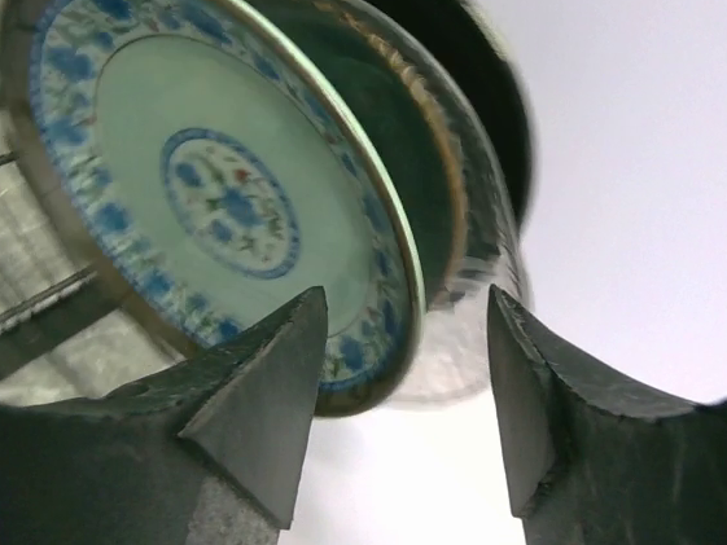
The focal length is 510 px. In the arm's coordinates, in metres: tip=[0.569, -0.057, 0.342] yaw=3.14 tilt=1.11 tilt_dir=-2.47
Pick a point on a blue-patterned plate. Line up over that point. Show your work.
Blue-patterned plate: at (219, 175)
Going straight down, the gripper lands at: (360, 288)
Gap right in the picture: about -0.014 m
Gap up in the picture: about 0.033 m
Picture right, in the arm's axes = (cos(yaw), sin(yaw)) = (cos(3.14), sin(3.14)) = (-1.000, 0.002)
Picture up, in the arm's axes = (-sin(yaw), cos(yaw)) = (-0.002, -1.000)
Move = gap right * picture right + gap up * picture up = -0.014 * (-1.000, 0.002) + 0.033 * (-0.002, -1.000) = (0.014, -0.033) m
Target = tip + move = (0.569, -0.057) + (0.014, -0.033) = (0.583, -0.090) m
Distance to move = sqrt(0.014^2 + (-0.033)^2) = 0.036 m
Lined up before the move (within 0.02 m)? 0.036 >= 0.02, so no
